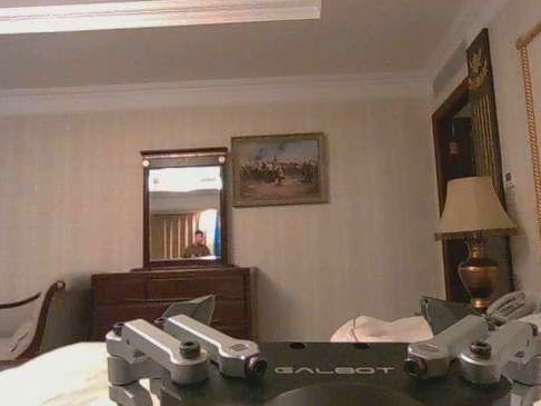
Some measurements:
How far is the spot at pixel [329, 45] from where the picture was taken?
I'd estimate 10.3 feet.
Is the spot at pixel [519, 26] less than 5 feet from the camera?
No
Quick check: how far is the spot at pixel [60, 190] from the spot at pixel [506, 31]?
Straight line: 11.3 feet.
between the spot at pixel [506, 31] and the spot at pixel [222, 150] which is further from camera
It's the spot at pixel [222, 150].
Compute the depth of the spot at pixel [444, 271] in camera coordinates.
Around 11.0 feet.
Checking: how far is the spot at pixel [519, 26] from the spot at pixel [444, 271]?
About 6.3 feet, straight-line.
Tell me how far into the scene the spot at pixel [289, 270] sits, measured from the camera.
About 11.5 feet.
